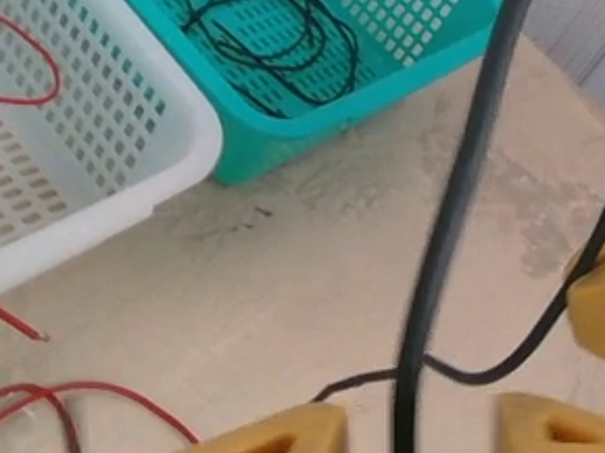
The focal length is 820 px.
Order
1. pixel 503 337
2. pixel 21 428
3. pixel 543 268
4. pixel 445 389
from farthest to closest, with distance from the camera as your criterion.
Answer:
pixel 543 268, pixel 503 337, pixel 445 389, pixel 21 428

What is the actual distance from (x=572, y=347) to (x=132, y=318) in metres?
0.293

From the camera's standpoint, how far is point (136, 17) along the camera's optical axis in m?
0.442

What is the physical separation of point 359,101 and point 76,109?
0.161 m

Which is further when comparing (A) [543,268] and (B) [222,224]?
(A) [543,268]

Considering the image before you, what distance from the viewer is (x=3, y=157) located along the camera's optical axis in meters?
0.486

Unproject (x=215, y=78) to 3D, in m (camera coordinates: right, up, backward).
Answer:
(-0.045, 0.080, -0.438)

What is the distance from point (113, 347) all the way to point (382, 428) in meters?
0.156

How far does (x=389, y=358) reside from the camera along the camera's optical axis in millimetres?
503

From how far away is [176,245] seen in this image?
499 mm

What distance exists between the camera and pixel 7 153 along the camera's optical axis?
489mm

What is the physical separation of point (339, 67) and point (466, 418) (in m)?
0.281

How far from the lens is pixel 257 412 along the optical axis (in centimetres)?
45.9

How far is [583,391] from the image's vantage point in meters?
0.536

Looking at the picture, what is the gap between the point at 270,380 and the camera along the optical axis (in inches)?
18.50

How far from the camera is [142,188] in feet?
1.253

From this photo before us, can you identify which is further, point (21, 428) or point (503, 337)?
point (503, 337)

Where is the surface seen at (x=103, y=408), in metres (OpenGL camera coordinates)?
(-0.098, -0.089, -0.434)

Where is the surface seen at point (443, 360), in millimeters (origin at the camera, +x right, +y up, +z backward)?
(89, -83, -512)

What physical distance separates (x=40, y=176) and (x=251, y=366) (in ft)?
0.533

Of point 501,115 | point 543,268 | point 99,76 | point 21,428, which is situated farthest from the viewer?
point 501,115

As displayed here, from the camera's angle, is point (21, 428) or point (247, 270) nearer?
point (21, 428)

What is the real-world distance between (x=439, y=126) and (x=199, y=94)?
26.6cm
